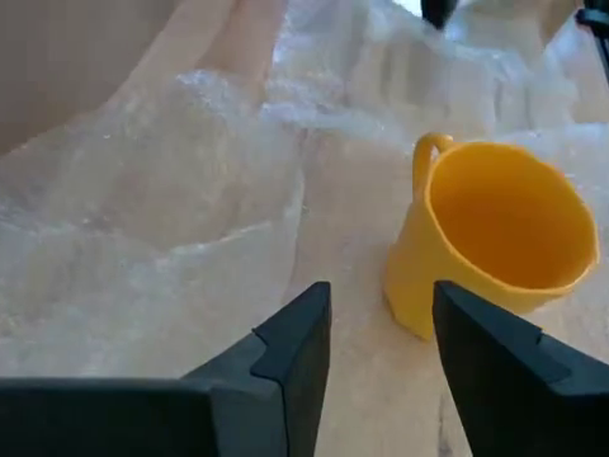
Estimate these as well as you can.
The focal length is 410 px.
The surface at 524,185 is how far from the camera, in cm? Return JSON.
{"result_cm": 21.7}
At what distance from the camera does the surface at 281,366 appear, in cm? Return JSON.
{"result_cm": 6.2}
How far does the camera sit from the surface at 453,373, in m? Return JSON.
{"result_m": 0.078}
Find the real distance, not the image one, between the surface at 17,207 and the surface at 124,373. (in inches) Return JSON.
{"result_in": 5.0}
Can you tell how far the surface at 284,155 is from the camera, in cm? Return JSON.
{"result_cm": 31.9}
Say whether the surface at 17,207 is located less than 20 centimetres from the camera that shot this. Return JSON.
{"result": false}
